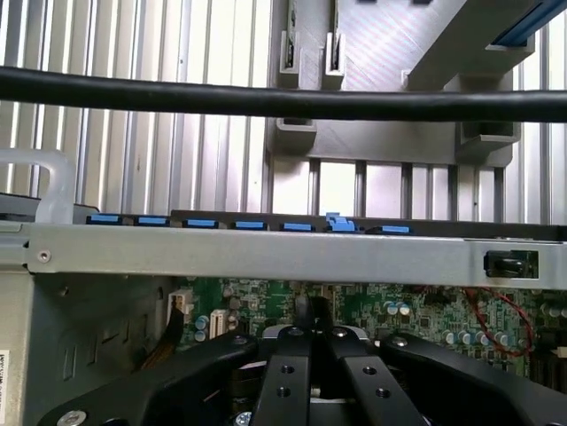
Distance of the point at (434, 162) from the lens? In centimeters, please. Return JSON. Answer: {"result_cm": 29.4}
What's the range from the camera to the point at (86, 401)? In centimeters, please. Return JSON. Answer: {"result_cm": 7.7}
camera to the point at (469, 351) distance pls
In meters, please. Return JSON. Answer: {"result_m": 0.267}
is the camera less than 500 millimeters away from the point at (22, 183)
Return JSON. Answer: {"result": true}
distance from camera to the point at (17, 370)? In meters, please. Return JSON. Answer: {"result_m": 0.125}
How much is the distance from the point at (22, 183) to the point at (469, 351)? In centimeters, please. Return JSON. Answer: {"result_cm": 38.8}
